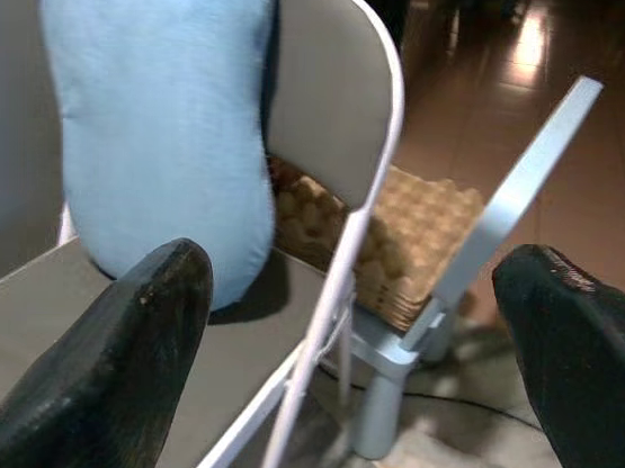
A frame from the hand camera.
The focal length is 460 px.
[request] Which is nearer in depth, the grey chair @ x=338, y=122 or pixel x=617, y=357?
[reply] pixel x=617, y=357
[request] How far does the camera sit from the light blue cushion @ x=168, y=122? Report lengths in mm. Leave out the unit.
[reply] 460
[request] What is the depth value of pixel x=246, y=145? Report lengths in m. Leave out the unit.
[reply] 0.444
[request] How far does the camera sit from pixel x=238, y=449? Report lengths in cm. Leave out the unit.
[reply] 45.5
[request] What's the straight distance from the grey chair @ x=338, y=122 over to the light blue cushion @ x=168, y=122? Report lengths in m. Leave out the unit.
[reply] 0.172
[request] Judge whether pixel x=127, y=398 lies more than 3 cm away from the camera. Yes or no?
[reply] Yes.
